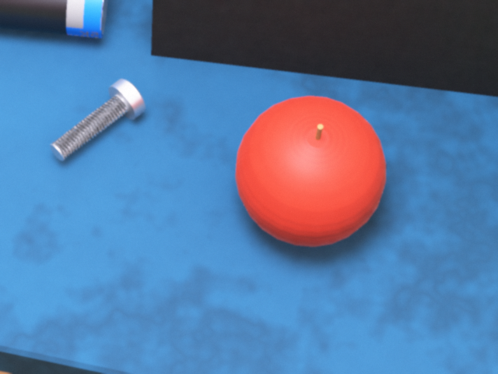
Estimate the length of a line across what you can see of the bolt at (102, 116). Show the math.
Physical size ≈ 4.9 cm
Endpoints: (54, 154), (138, 90)
Size in the image = √((138 - 54)² + (154 - 90)²) = 106 px
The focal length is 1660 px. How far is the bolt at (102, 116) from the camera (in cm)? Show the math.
Distance = focal length · physical size / size in the image = 1660 · 4.9 / 106 = 76.7 cm
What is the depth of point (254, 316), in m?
0.746
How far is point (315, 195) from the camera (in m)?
0.715
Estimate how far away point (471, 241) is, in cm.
77.0
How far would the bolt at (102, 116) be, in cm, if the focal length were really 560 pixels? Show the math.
Distance = focal length · physical size / size in the image = 560 · 4.9 / 106 = 25.9 cm
